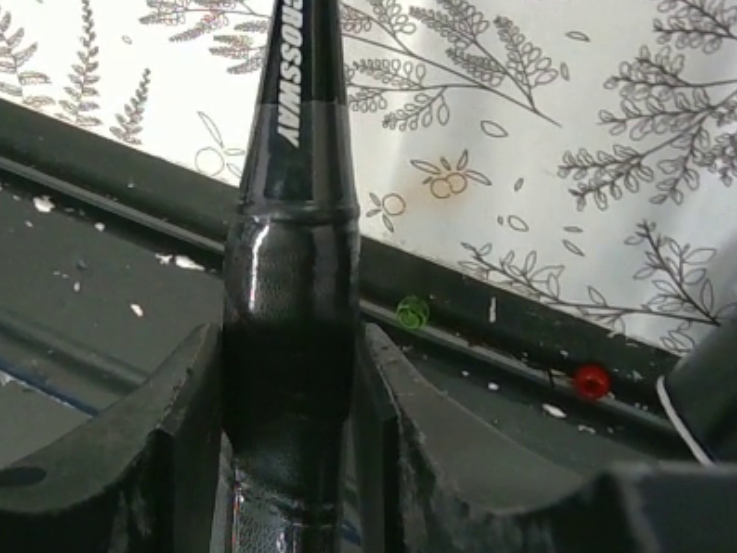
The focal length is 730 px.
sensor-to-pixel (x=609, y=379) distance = 196 millimeters.
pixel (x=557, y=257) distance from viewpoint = 181 millimeters.
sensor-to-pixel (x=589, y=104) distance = 170 millimeters.
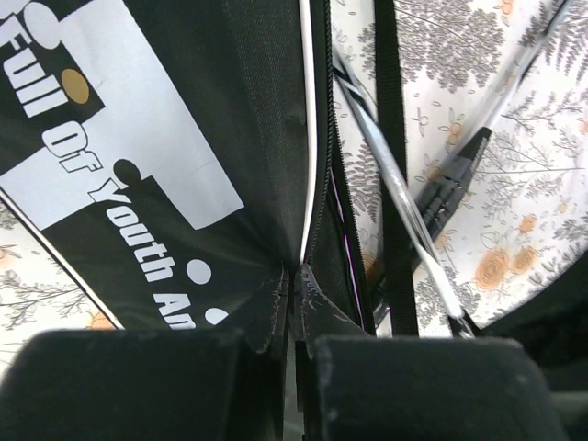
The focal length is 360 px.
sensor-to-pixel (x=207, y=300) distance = 160 millimeters.
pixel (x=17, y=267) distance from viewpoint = 187 millimeters.
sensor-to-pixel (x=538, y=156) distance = 312 millimeters.
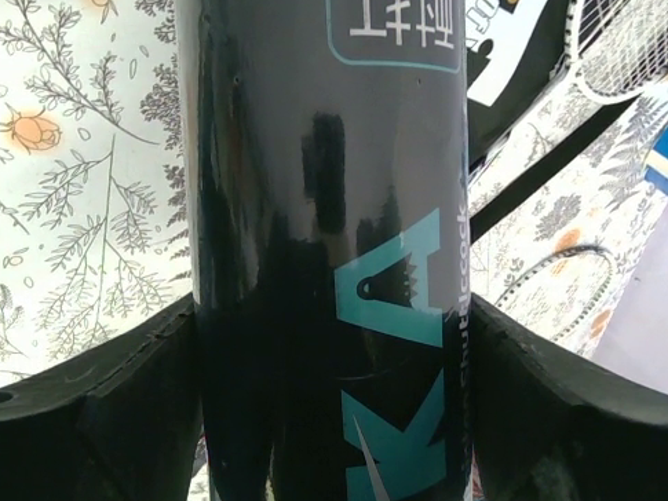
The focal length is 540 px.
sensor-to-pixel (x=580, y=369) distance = 89 millimeters.
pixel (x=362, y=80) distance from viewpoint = 94 millimeters.
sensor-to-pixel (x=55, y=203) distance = 265 millimeters.
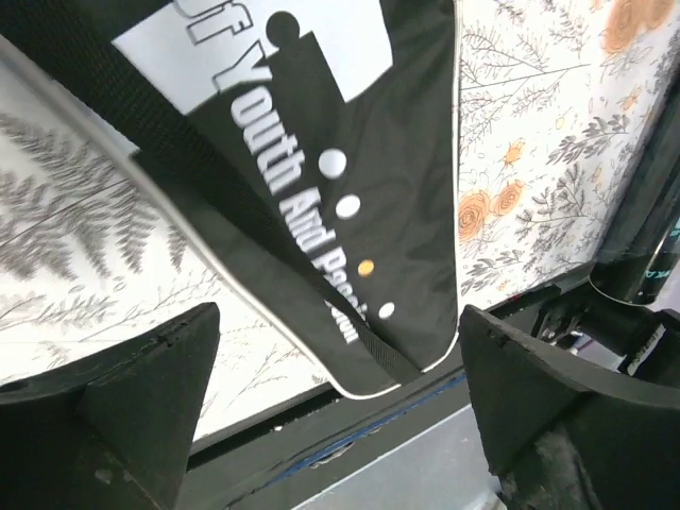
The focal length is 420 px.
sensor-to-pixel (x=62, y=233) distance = 162 millimeters.
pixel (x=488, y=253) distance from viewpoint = 337 millimeters.
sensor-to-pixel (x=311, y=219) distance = 184 millimeters.
